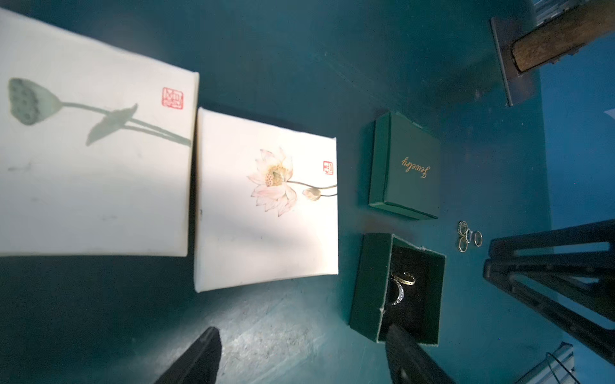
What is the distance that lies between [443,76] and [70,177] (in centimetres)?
36.9

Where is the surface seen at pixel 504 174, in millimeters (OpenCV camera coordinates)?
(327, -44, 351)

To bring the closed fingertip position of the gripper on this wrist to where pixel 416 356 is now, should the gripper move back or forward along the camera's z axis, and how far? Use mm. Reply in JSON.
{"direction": "back", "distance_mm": 24}

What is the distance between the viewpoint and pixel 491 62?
1.156ft

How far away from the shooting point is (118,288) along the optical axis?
0.381 ft

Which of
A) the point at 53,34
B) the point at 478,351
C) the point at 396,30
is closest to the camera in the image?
the point at 53,34

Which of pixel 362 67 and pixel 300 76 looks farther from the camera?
pixel 362 67

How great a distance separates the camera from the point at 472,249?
0.29 m

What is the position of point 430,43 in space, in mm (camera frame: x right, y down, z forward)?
(160, -191, 272)

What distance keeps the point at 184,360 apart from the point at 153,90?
10.7 cm

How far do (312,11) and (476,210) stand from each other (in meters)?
0.31

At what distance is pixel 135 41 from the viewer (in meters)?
0.13

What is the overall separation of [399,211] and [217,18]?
0.697 ft

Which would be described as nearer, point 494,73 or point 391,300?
point 391,300

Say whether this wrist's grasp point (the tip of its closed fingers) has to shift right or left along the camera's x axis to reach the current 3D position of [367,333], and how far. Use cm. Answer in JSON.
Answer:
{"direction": "right", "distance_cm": 5.0}

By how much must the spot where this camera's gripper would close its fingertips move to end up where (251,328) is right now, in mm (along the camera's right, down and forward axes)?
(-36, 30, 53)

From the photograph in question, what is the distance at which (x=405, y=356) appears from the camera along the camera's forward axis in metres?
0.07

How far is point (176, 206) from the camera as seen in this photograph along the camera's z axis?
10.1cm

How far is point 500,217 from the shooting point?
13.22 inches

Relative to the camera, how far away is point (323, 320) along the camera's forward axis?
17.6 centimetres

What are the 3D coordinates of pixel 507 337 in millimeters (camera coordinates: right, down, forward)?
(309, 190, 324)

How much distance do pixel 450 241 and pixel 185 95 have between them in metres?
0.31

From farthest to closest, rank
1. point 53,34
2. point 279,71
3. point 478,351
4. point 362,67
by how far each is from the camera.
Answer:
point 478,351 → point 362,67 → point 279,71 → point 53,34

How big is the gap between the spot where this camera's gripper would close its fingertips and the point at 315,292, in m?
0.08

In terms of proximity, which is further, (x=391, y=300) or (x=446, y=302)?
(x=446, y=302)

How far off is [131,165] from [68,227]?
31 mm

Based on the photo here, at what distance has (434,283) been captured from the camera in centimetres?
20.3
